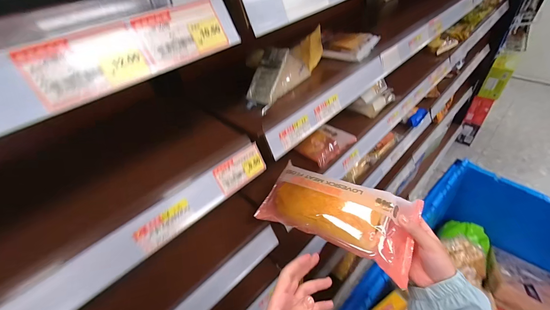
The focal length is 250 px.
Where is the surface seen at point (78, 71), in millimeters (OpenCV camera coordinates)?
(-132, -56, 165)

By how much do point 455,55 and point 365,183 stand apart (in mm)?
622

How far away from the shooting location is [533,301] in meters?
0.54

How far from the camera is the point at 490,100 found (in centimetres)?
170.2

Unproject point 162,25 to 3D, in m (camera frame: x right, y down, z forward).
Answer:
(-0.087, -0.101, 0.191)

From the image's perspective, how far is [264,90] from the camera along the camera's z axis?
405mm

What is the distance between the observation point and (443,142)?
1750 millimetres

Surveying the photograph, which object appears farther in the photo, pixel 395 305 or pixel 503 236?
pixel 503 236

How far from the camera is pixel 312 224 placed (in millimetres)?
368

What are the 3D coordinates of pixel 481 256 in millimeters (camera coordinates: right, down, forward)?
(460, 225, 549)

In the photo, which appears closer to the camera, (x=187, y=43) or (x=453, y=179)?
(x=187, y=43)

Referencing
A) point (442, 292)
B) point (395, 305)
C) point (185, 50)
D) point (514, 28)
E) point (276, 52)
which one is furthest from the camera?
point (514, 28)

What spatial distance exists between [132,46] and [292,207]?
298mm

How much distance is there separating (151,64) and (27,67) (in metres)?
0.07

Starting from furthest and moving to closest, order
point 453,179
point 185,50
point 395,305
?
point 453,179 → point 395,305 → point 185,50

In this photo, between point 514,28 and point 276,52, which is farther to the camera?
point 514,28

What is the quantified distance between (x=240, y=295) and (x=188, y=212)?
552mm

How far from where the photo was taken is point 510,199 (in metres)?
0.65

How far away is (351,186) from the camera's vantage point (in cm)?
36.7

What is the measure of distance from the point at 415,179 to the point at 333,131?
46.94 inches

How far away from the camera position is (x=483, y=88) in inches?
65.30

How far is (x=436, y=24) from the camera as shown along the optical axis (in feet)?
2.08

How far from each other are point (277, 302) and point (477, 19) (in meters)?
1.37
